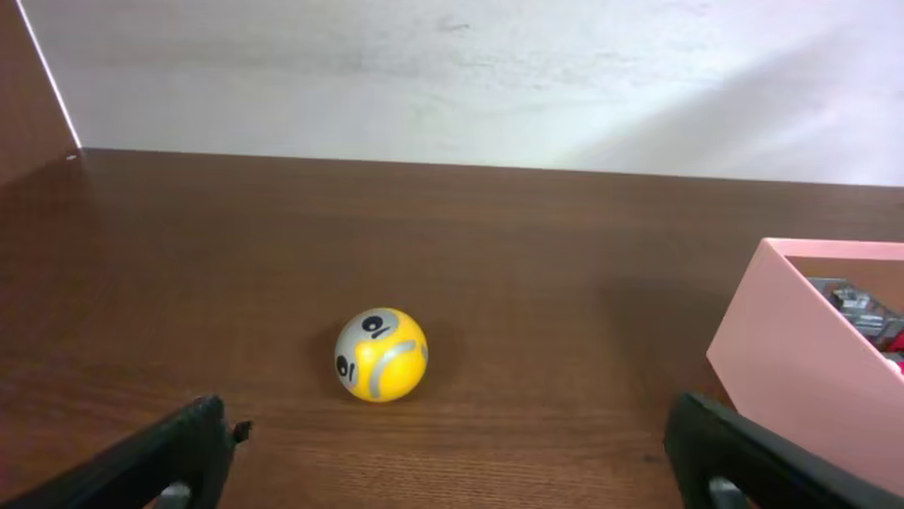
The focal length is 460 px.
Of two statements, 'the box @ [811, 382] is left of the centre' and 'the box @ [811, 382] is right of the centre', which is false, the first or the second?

the first

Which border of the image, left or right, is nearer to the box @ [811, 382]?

right

